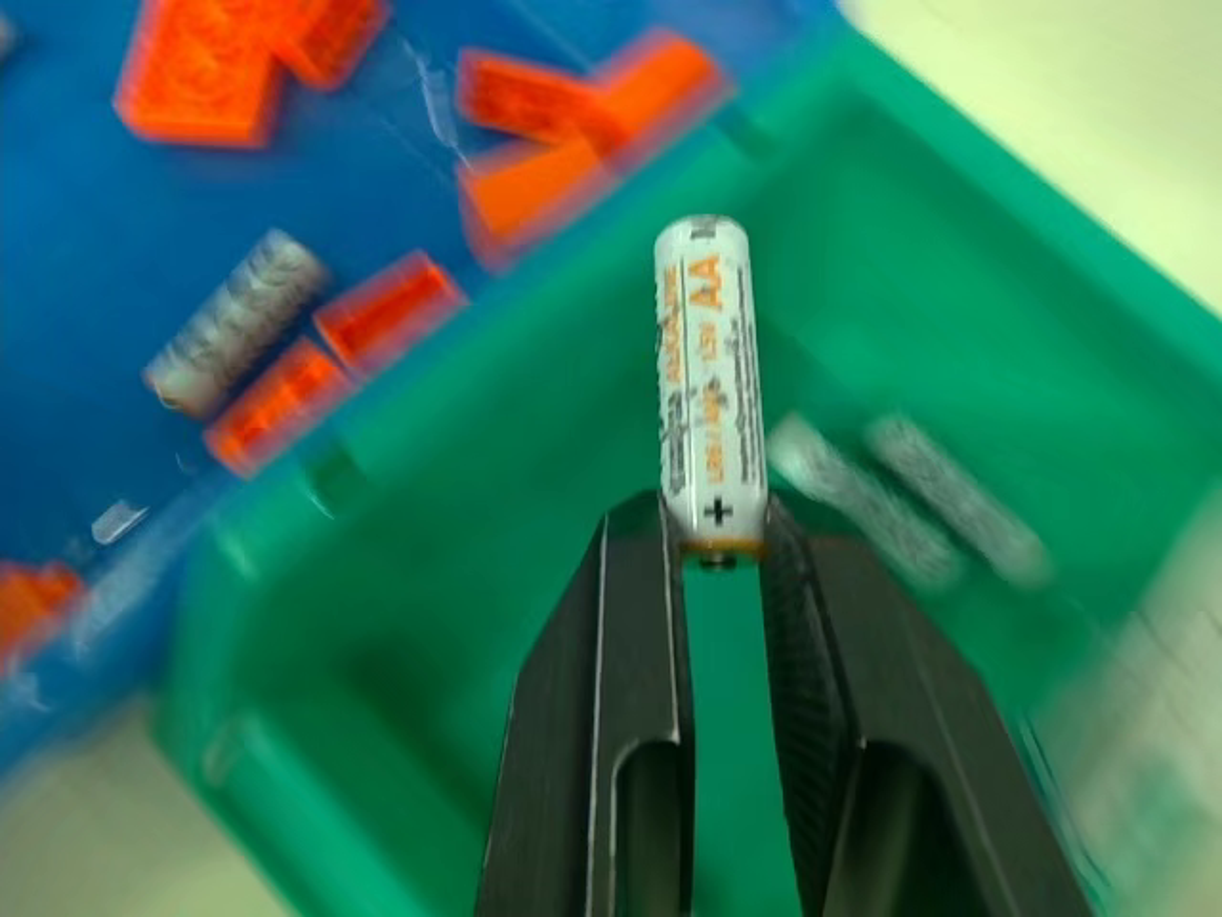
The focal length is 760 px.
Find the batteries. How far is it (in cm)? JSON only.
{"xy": [871, 503], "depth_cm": 16.7}
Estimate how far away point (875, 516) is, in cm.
16.8
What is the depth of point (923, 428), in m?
0.164
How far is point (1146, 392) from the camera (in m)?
0.131
